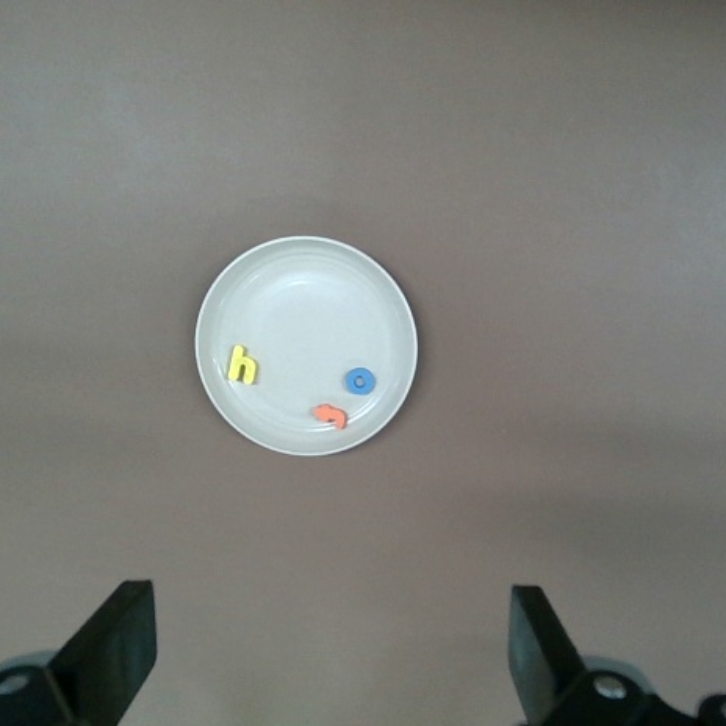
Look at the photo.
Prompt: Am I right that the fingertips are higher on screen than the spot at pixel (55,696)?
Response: yes

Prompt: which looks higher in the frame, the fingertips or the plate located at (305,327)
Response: the plate located at (305,327)

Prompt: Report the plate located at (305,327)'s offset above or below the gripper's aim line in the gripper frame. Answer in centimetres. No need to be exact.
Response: 6 cm up

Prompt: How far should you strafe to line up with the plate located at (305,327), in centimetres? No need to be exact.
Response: 5 cm left

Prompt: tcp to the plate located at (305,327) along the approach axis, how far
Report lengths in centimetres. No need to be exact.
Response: 40 cm

